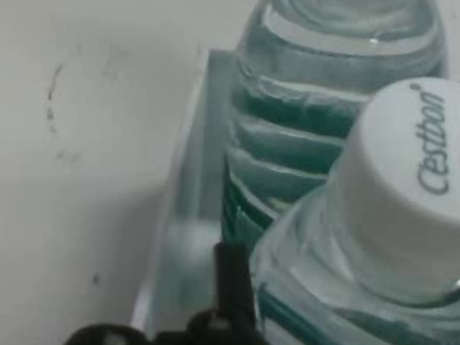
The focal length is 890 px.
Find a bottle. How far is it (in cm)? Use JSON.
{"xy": [348, 24], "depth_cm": 21.1}
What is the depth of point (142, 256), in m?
0.351
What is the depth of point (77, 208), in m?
0.364
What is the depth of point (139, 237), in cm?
35.6
